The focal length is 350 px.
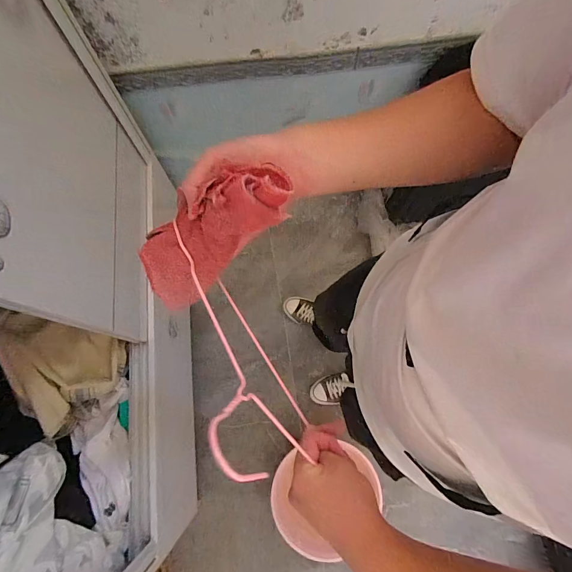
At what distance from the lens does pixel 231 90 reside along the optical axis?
103.3 cm

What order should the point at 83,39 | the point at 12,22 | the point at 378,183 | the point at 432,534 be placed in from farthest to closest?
the point at 432,534
the point at 83,39
the point at 12,22
the point at 378,183

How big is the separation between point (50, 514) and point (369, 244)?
1.372 m

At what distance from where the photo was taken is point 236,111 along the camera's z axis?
3.636ft

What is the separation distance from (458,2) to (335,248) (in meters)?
0.860

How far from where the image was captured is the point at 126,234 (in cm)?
110.9

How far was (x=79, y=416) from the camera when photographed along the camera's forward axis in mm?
866

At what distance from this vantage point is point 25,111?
765mm

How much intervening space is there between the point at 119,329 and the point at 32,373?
28.1 cm

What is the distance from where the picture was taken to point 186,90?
1004 millimetres

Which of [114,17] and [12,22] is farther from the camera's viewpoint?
[114,17]

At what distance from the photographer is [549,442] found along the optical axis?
0.654ft

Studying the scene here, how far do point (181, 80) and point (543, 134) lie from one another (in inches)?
39.17

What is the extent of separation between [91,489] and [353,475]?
0.727 m

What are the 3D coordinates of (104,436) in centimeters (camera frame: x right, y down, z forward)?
(-46.1, 38.2, 88.2)

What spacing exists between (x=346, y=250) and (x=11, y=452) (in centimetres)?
127.1

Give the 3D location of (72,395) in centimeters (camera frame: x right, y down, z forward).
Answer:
(-50.2, 25.7, 81.7)

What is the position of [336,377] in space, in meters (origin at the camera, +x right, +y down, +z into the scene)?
(0.192, 0.348, 1.326)

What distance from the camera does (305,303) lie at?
1.398m

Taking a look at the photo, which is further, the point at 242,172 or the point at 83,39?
the point at 83,39

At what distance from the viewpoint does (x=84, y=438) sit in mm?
854

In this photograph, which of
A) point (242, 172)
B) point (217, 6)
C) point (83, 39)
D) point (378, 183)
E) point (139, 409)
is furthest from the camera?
point (139, 409)

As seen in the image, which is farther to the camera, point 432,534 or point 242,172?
point 432,534
